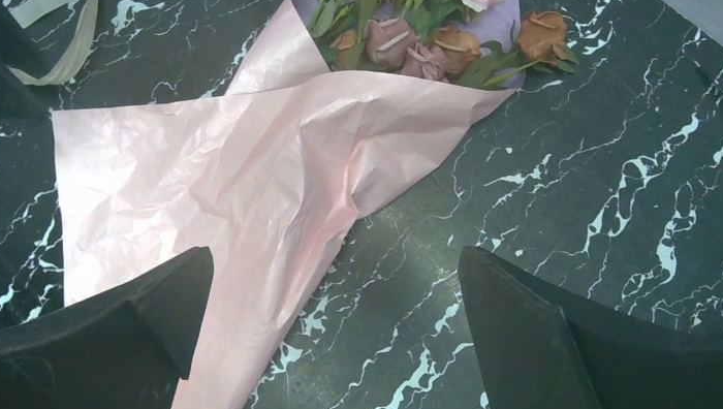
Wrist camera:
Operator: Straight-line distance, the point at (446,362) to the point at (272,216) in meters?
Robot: 0.196
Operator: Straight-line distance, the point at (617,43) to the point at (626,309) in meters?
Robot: 0.234
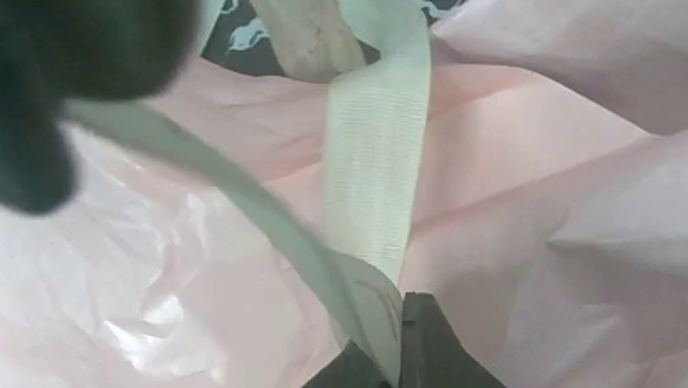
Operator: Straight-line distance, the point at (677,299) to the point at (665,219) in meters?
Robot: 0.022
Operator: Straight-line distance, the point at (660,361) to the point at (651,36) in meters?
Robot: 0.084
